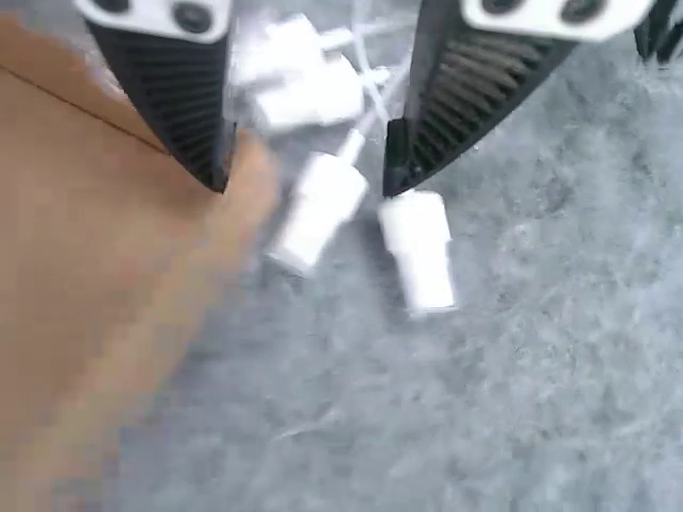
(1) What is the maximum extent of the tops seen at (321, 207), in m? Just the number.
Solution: 0.05
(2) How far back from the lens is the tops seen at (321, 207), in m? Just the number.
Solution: 0.19
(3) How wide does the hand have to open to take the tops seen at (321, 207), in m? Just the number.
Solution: 0.02
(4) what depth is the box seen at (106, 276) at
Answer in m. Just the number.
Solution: 0.19
